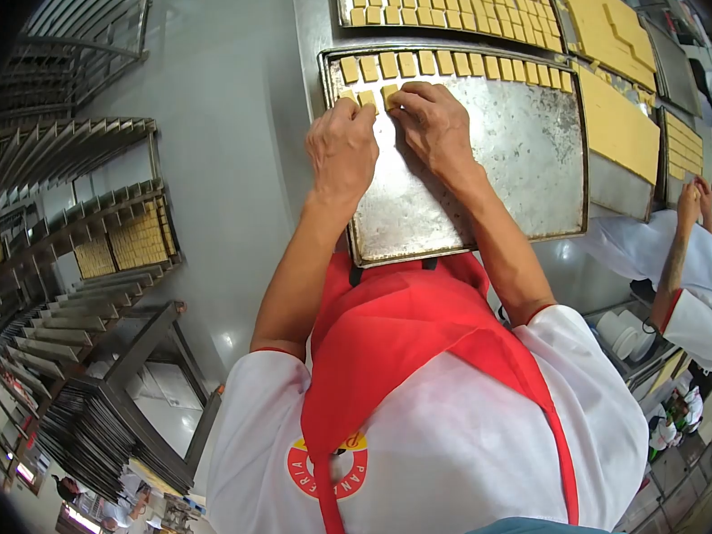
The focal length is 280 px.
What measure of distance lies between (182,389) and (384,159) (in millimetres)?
1815

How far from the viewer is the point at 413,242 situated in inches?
16.32

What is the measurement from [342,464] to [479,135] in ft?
1.466

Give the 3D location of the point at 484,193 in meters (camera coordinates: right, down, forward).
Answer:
(0.160, -0.094, 0.315)

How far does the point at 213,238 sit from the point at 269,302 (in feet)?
3.865

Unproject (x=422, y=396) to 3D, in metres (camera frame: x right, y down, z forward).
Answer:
(0.056, 0.109, 0.211)

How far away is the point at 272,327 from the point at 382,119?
0.318 metres

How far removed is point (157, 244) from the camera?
3.506 feet

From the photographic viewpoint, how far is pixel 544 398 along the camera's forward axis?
18.4 centimetres

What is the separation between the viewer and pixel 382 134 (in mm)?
358

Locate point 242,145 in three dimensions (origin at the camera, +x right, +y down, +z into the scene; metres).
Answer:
(-0.548, -0.587, 1.168)

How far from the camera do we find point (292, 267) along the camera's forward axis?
345 millimetres

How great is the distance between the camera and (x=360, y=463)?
6.63 inches

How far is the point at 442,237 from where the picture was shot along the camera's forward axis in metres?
0.412

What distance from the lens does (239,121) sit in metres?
1.113

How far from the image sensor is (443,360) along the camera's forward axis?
256 mm

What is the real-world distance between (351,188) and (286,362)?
209 millimetres
